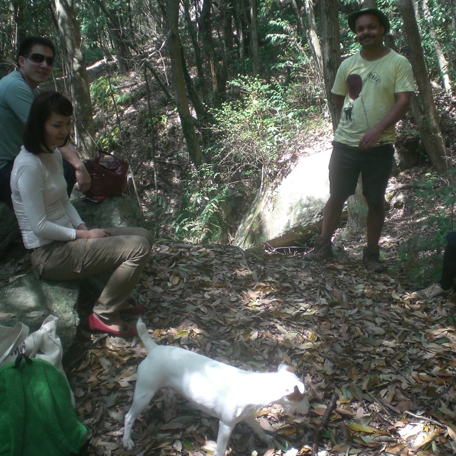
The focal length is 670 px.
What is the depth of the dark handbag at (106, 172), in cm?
365.0
